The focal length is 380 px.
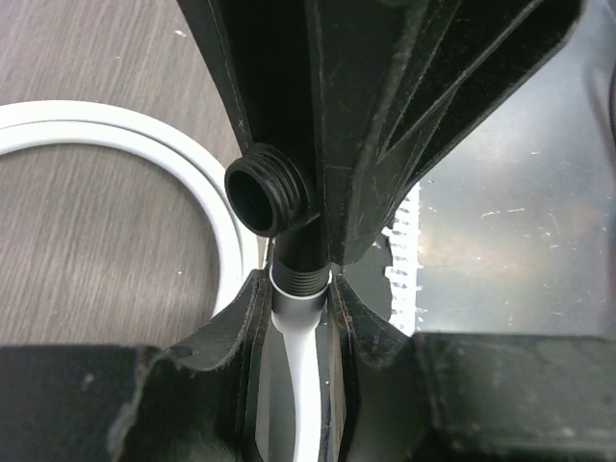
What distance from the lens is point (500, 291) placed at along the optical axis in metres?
0.342

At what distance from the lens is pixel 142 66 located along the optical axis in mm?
283

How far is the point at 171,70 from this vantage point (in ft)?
0.951

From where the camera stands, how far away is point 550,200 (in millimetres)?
392

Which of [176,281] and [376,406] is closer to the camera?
[376,406]

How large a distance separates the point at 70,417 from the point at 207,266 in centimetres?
23.9

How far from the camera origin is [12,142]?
231 mm

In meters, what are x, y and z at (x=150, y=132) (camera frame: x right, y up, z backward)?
(-0.108, 0.069, -0.257)

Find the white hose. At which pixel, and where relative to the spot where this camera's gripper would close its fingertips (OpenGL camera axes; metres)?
(302,371), offset (0.001, -0.045, -0.023)

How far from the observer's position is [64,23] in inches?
10.68

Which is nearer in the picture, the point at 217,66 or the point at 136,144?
the point at 217,66

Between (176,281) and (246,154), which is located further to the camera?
(176,281)

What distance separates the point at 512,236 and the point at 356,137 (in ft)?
1.154

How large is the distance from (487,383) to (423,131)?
7.0 cm

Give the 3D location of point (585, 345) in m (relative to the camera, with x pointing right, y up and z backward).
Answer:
(0.025, -0.010, -0.034)

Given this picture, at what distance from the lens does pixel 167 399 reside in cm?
4.4

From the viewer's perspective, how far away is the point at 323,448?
0.253 meters

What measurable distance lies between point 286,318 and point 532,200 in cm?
34.7
